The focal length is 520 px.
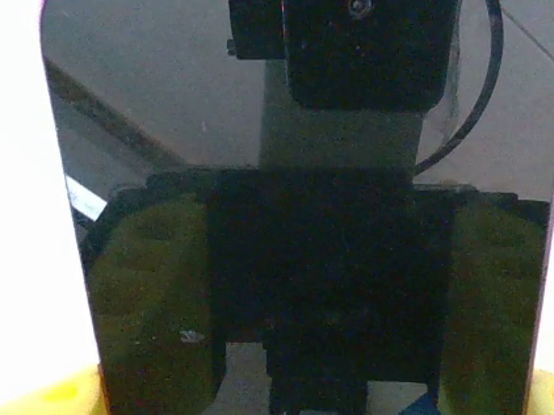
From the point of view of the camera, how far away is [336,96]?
0.069 metres

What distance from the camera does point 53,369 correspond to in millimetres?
133

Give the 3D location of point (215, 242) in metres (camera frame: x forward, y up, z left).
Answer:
(0.075, -0.005, 0.009)

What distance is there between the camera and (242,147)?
7.1cm

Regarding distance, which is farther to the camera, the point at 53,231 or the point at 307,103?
the point at 53,231

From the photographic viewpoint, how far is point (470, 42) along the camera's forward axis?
0.067 metres

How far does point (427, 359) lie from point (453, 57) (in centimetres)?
4.5

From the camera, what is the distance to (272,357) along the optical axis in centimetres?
8.0

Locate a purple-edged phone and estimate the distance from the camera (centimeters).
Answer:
(314,204), 7.3 centimeters

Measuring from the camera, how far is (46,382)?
0.441 feet

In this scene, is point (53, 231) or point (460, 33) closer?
point (460, 33)

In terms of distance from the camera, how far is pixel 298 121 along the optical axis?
0.070 meters

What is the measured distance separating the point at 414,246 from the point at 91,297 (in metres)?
0.049

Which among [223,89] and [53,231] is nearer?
[223,89]

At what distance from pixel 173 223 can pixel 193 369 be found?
24 mm

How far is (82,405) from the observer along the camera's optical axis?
3.10 inches

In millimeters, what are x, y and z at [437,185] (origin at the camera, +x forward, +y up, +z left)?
(72, 3, -23)
